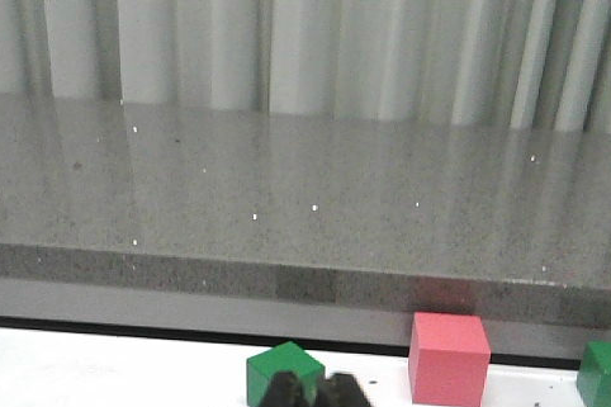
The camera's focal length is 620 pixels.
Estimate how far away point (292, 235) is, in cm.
63.6
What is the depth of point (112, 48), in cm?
116.4
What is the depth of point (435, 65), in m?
1.141
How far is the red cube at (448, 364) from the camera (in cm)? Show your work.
Physical span ≈ 8.1 cm
Edge pixels: (445, 405), (453, 314)
Apparent span = √((453 − 445)² + (405 − 314)²) = 91 px
Distance = focal length × physical span ÷ apparent span = 620 × 8.1 ÷ 91 = 55.2 cm
